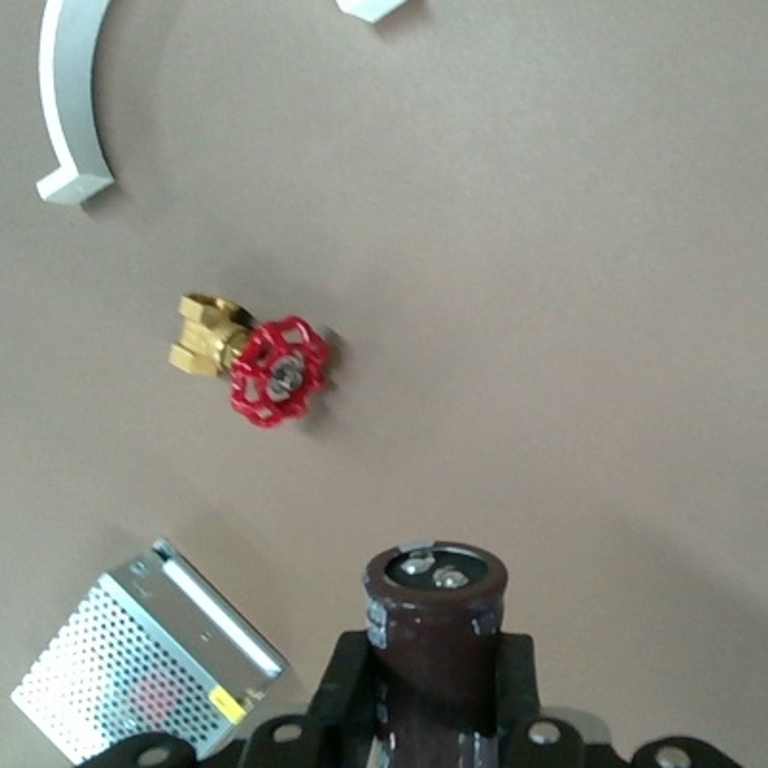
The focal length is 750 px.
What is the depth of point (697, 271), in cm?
30.6
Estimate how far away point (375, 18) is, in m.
0.315
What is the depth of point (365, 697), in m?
0.147
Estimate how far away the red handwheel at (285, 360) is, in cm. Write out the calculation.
True size ~ 4.9 cm
Opposite edges: (252, 421), (306, 323)
Size in the image = sqrt((306 - 252)**2 + (421 - 323)**2) = 112 px
Depth = focal length * true size / size in the image = 750 * 4.9 / 112 = 32.8 cm
